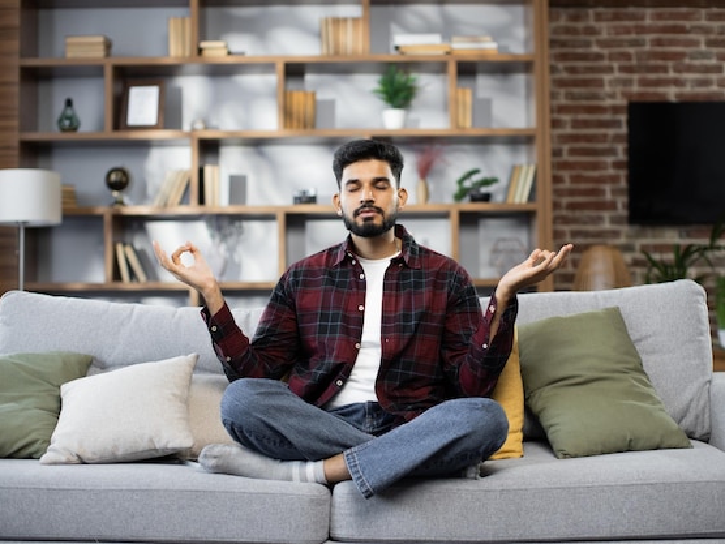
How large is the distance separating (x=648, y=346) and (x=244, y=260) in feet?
9.06

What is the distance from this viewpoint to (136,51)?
16.8 feet

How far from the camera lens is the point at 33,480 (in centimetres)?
225

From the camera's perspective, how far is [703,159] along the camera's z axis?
217 inches

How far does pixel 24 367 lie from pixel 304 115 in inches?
102

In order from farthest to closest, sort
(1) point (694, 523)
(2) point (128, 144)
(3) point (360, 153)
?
(2) point (128, 144) → (3) point (360, 153) → (1) point (694, 523)

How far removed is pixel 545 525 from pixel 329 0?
3.58 m

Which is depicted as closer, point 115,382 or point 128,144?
point 115,382

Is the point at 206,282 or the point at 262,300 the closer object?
the point at 206,282

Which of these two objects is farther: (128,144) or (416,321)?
(128,144)

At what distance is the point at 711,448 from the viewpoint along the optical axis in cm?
248

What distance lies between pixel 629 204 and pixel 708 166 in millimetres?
502

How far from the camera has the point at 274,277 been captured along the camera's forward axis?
5.09 m

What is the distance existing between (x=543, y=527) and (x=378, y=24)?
3.54m

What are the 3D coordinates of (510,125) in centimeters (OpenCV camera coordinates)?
(76, -75, 513)

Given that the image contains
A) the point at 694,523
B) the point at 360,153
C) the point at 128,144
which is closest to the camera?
the point at 694,523

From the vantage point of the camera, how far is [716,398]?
2.61 meters

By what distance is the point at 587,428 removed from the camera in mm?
2419

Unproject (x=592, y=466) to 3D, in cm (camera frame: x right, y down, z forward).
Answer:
(52, 44, 224)

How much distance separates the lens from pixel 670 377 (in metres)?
2.68

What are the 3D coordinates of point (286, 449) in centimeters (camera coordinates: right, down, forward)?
(-17, 40, 224)

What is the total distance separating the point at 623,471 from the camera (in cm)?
220

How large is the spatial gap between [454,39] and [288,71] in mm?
848
